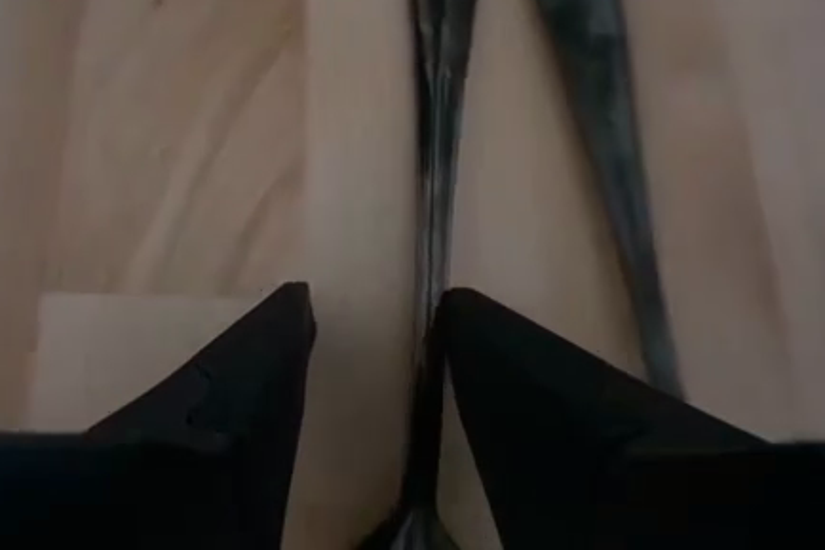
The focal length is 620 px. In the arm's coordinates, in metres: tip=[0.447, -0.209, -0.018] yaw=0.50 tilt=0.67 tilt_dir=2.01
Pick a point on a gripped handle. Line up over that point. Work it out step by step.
Gripped handle: pixel (438, 151)
Going straight down, the gripper lands at: (384, 320)
Gap right in the image ≈ 0.010 m
Gap up in the image ≈ 0.031 m
Image right, in the arm's axes = (cos(yaw), sin(yaw)) = (cos(0.50), sin(0.50)) = (0.878, 0.479)
Image up, in the arm's axes = (-sin(yaw), cos(yaw)) = (-0.479, 0.878)
Move = gap right · image right + gap up · image up = 0.010 · (0.878, 0.479) + 0.031 · (-0.479, 0.878) = (-0.006, 0.032) m
New position = tip + move = (0.447, -0.209) + (-0.006, 0.032) = (0.441, -0.177) m
Length of the move = √((-0.006)² + 0.032²) = 0.033 m
Lined up already (within 0.02 m)? 0.033 ≥ 0.02, so no
